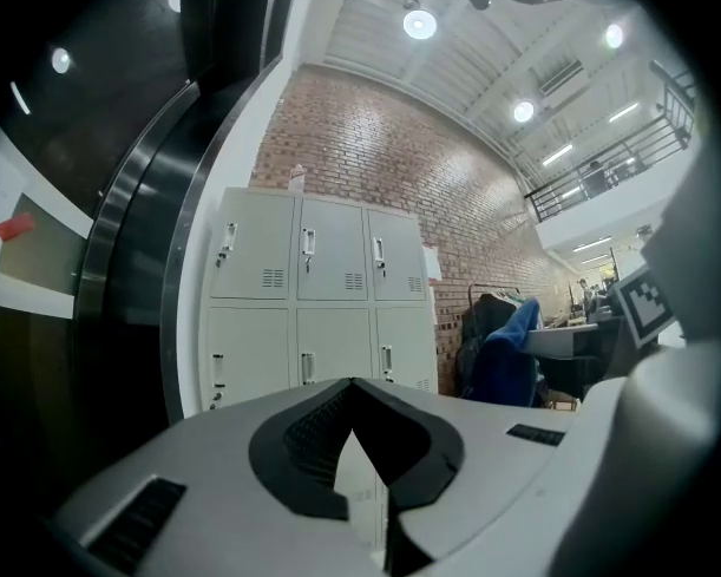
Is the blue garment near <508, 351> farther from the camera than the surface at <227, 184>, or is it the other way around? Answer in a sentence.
The more distant is the surface at <227, 184>.
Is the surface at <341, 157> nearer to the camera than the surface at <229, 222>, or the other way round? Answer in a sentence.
Pretty sure it's the surface at <229, 222>.
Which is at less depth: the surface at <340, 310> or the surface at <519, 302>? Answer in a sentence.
The surface at <340, 310> is closer.
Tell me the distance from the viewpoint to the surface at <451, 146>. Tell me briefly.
About 2.094 m.
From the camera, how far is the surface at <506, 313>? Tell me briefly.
1.103 m.
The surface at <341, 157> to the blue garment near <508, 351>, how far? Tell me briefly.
Just about 1.649 m.
